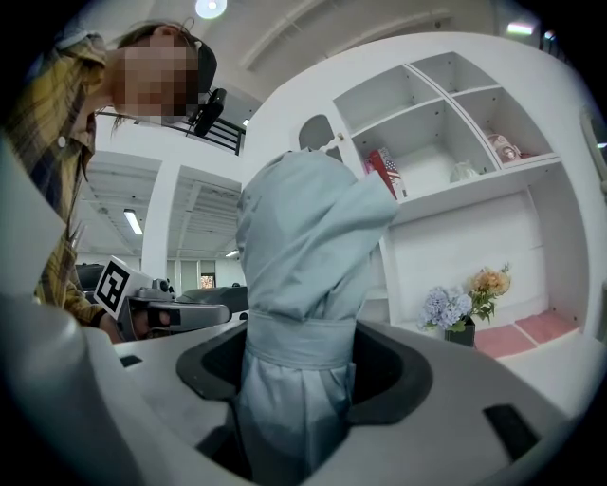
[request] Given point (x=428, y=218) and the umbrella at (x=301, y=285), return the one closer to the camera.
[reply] The umbrella at (x=301, y=285).
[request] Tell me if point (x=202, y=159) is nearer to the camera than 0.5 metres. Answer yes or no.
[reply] No.
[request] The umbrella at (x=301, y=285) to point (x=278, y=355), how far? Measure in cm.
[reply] 3.6 centimetres.
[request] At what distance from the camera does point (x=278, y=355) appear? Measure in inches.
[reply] 2.2 inches.
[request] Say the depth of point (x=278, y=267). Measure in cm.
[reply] 6.4 centimetres.
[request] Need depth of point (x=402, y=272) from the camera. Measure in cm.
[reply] 53.3 centimetres.
